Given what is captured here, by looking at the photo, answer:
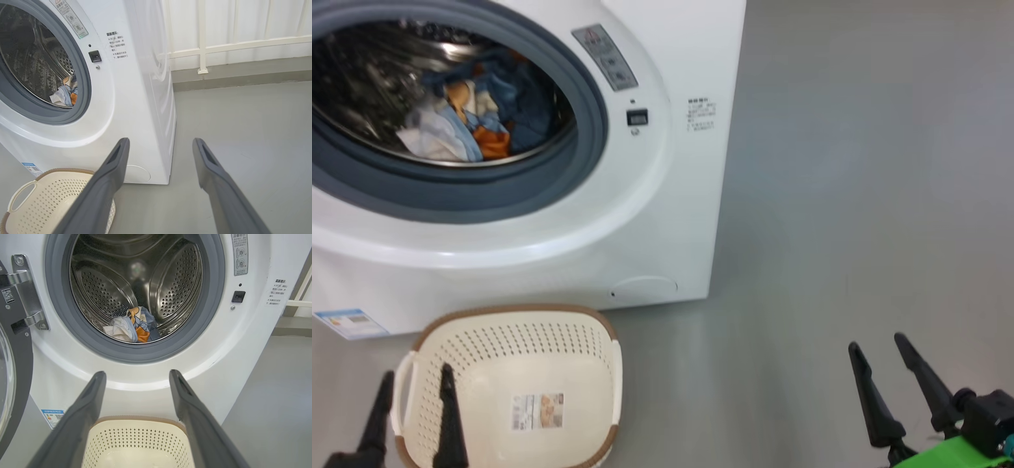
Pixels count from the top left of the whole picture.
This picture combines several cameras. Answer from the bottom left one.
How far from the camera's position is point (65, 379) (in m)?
0.359

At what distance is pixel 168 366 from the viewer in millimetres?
386

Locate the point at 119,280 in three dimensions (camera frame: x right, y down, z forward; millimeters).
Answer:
(-135, -257, 562)

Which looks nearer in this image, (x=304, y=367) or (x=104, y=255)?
(x=104, y=255)

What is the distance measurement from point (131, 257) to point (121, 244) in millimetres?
55

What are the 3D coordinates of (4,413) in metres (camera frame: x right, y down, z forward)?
(-0.175, 0.073, 0.162)

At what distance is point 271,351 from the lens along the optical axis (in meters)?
1.029

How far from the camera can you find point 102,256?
495 mm

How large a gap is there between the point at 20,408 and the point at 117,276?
487 millimetres

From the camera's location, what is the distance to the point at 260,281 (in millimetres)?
281

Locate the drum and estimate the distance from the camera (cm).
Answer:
(174, 282), 55.2 cm

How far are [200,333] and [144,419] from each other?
0.884ft

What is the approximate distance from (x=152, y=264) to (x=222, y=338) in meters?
0.363

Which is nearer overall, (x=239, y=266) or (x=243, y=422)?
(x=239, y=266)

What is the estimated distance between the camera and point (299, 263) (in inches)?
10.27

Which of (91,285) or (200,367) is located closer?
(200,367)

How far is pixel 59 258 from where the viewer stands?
0.759 ft

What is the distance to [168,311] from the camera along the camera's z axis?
2.059 ft
